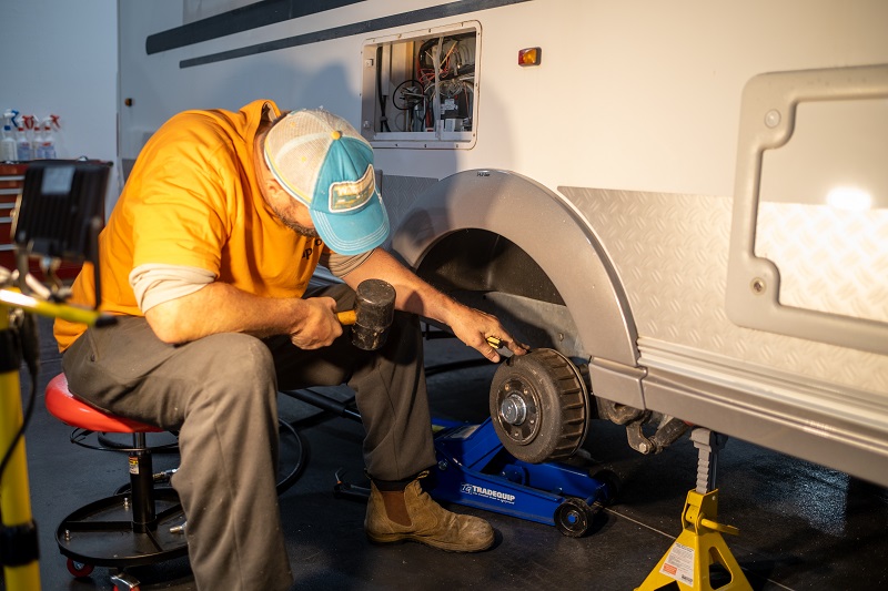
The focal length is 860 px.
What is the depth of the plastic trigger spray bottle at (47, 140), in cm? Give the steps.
Endpoints: (45, 116), (47, 159)
Physical span ≈ 35.7 cm
Span in the image = √((47 - 45)² + (159 - 116)²) = 43 px
Distance = focal length · physical span / span in the image = 860 · 35.7 / 43 = 714.0 cm
